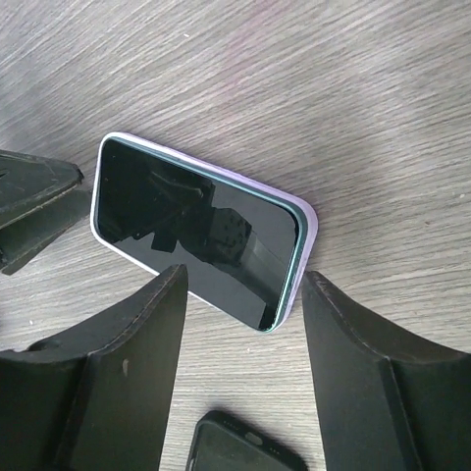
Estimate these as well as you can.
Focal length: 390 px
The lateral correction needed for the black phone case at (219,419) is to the left.
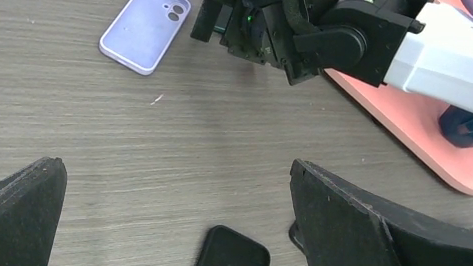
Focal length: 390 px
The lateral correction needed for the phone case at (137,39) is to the left.
